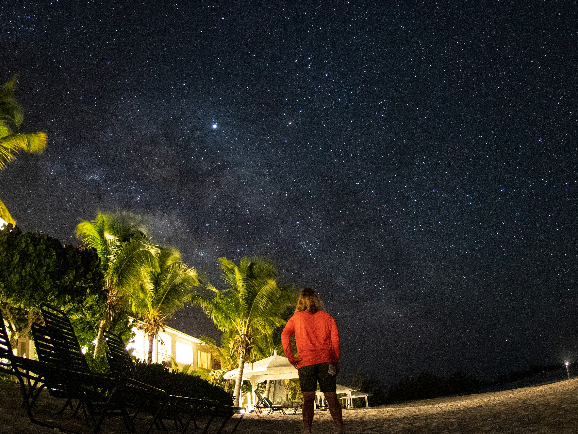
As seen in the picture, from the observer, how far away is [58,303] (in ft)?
37.2

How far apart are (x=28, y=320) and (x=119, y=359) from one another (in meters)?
7.63

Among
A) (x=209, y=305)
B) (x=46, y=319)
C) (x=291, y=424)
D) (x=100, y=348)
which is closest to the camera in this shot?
(x=46, y=319)

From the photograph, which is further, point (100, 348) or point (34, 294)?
point (100, 348)

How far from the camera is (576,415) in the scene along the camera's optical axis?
510 cm

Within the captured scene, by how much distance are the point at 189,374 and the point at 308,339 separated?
7.93 m

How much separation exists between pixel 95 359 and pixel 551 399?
34.2ft

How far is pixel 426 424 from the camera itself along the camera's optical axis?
680cm

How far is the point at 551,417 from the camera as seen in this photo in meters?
5.37

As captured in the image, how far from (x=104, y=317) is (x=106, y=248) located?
7.88ft

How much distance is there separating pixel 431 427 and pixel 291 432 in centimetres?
199

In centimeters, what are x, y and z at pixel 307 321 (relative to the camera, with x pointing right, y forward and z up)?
(23, 528, -121)

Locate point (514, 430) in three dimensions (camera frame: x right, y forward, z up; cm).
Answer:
(229, 453, -216)

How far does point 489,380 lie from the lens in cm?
4852

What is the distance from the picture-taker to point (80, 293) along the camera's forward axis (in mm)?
11855

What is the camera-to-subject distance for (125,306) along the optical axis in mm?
17292

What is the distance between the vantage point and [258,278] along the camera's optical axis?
22.2 metres

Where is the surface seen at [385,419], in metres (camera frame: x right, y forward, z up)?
(1.94, 9.02, -4.03)

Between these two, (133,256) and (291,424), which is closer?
(291,424)

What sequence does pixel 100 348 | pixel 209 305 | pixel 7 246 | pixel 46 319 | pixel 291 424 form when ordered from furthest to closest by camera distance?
pixel 209 305
pixel 100 348
pixel 7 246
pixel 291 424
pixel 46 319

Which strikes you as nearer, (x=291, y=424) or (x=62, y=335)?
(x=62, y=335)

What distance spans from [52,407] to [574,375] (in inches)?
1050

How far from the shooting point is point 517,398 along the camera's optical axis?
1207cm
